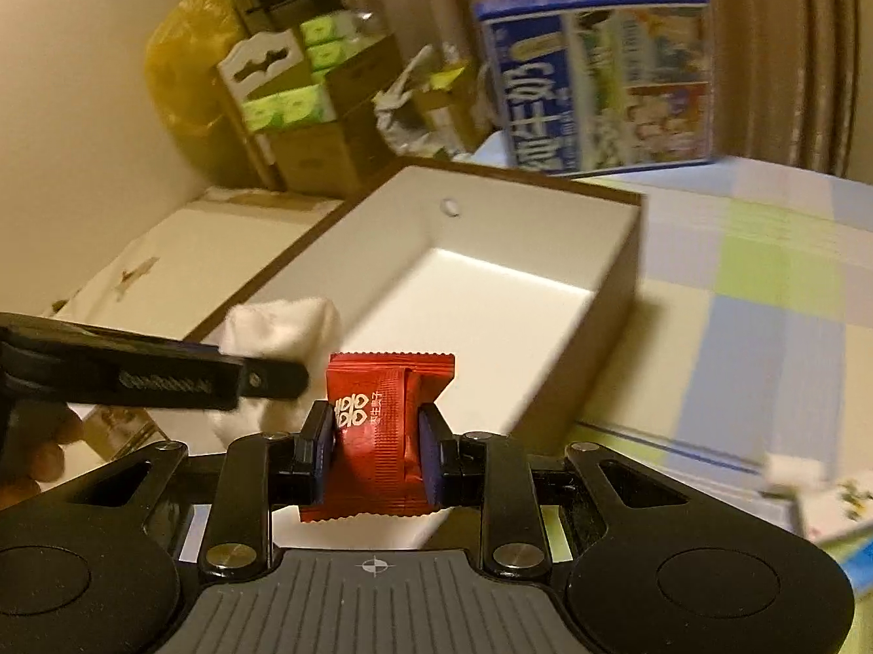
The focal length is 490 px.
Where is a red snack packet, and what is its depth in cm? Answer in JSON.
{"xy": [386, 421], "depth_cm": 12.5}
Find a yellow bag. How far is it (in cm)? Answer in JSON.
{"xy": [185, 66], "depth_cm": 127.4}
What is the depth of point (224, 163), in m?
1.55
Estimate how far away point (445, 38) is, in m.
1.55
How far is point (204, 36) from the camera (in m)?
1.26
